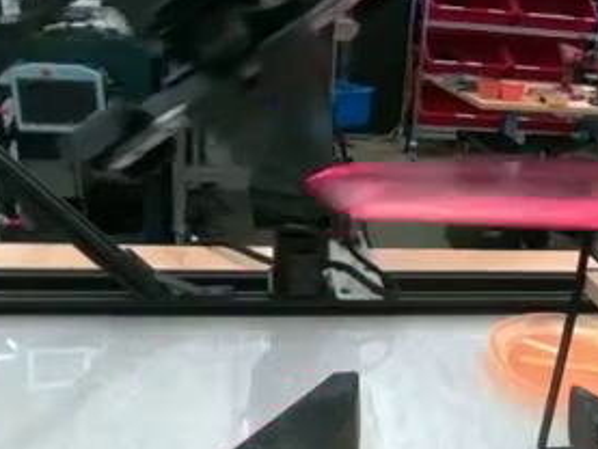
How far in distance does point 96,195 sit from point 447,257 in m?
2.180

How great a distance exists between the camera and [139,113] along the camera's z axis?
1.140 ft

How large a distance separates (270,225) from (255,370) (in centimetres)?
15.1

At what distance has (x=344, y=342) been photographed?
622 mm

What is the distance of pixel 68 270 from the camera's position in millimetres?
709

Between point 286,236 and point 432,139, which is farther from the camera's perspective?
point 432,139

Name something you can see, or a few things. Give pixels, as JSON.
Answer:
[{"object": "held plate", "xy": [493, 193]}]

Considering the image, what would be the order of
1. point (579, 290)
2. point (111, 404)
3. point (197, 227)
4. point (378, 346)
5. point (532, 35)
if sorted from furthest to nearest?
point (532, 35), point (197, 227), point (378, 346), point (111, 404), point (579, 290)

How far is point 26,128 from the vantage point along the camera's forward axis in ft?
8.222

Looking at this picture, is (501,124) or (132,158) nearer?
(132,158)

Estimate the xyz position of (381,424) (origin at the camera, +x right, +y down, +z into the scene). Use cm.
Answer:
(6.2, 14.9, 50.8)

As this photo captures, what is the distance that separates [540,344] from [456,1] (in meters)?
3.471

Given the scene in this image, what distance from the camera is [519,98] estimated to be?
2.978 meters

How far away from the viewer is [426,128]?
3.732m

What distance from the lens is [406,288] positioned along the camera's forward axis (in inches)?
27.92

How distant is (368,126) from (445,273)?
3387mm

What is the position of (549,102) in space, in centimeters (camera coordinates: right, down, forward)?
(107.2, -52.1, 291.3)

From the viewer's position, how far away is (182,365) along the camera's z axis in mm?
582
